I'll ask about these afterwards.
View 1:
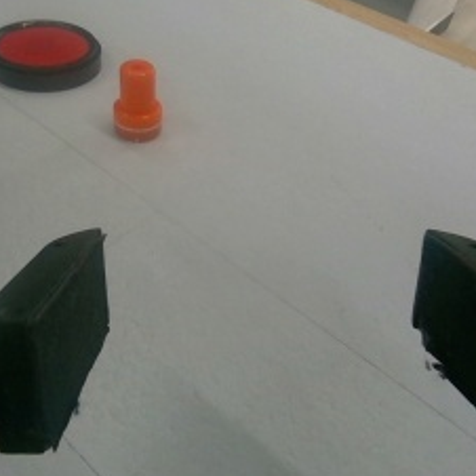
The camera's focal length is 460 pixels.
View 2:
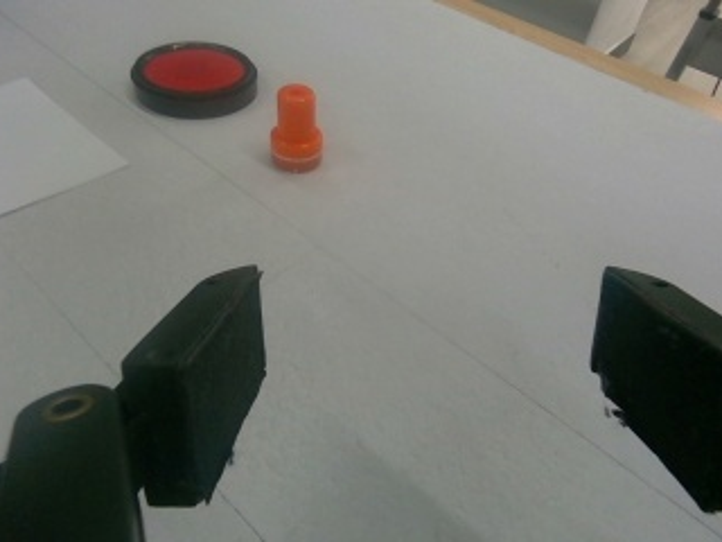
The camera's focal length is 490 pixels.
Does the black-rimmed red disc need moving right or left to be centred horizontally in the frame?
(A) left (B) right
B
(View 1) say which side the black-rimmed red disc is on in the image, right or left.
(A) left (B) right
A
